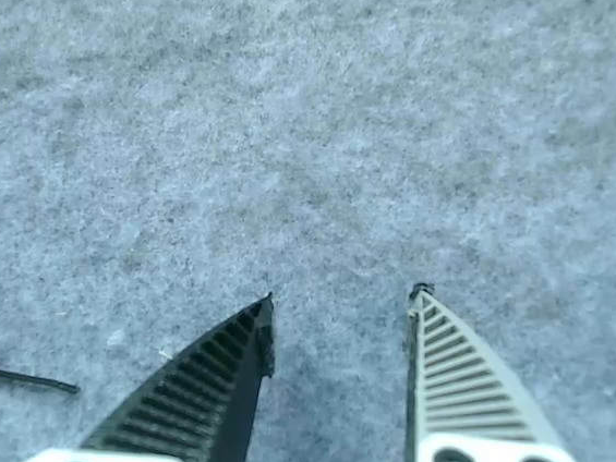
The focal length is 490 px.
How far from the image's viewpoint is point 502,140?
130 mm

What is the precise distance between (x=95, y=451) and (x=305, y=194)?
83 mm

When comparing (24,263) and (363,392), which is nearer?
(363,392)

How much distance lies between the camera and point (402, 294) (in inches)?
5.02

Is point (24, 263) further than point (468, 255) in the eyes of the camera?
Yes

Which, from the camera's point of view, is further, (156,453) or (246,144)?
(246,144)

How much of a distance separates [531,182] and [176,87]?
0.348 ft

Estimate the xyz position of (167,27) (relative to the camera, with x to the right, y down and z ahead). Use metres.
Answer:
(-0.045, -0.065, 0.158)

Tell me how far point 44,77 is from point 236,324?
11.5 centimetres

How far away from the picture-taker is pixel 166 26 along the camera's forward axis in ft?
0.520

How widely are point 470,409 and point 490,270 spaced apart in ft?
0.154

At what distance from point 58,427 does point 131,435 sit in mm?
77

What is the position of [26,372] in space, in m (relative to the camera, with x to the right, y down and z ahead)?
(-0.084, 0.042, 0.145)

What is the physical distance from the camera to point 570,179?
125mm

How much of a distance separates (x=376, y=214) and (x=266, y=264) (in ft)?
0.109

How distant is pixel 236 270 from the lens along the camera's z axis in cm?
13.8

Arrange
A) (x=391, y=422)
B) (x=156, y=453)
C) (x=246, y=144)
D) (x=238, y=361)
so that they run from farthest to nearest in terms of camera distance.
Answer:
(x=246, y=144) > (x=391, y=422) > (x=238, y=361) > (x=156, y=453)

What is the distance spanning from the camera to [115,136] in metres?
0.154

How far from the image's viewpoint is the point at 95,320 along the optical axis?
0.144 metres

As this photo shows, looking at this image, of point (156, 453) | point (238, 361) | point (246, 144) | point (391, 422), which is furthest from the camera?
point (246, 144)

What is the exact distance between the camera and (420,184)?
0.433 feet

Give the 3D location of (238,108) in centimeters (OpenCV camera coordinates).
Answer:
(-2.1, -3.7, 14.7)

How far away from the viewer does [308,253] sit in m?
0.134
